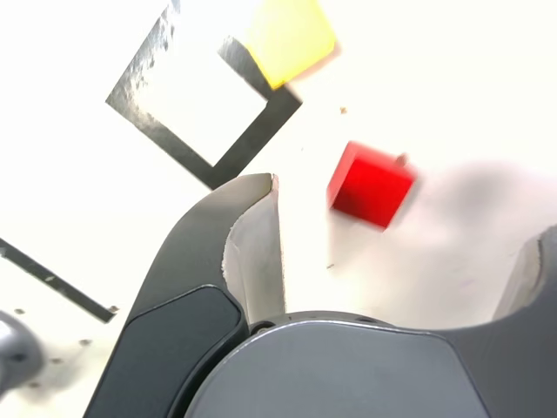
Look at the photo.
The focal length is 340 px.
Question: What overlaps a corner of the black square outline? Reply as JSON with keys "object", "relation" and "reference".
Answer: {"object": "yellow block", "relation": "on", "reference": "corner of the black square outline"}

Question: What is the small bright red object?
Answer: A red cube

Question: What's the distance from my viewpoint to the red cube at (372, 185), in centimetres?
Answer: 21.3 centimetres or so.

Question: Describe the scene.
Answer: A dark grey gripper with two open jaws reaches over a bright white surface. A red cube lies ahead between the jaws, and a yellow block sits near a black square outline. A separate black strip and part of a grey object are visible at the left.

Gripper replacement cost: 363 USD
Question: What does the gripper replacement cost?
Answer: The gripper replacement costs 363 USD.

